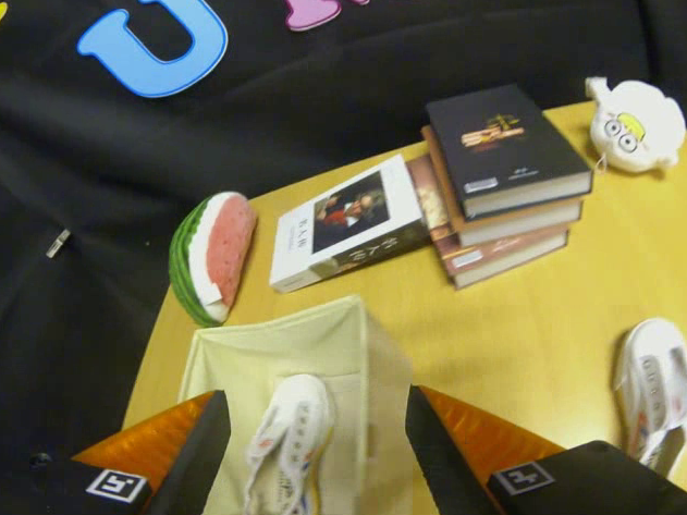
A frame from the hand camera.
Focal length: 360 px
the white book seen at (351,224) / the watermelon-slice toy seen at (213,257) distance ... 28.0 cm
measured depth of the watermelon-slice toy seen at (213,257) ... 63.4 cm
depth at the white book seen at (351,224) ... 52.6 cm
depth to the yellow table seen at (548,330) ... 35.3 cm
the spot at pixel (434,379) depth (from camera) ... 38.3 cm
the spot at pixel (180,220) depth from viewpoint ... 95.5 cm
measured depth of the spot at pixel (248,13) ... 52.2 cm
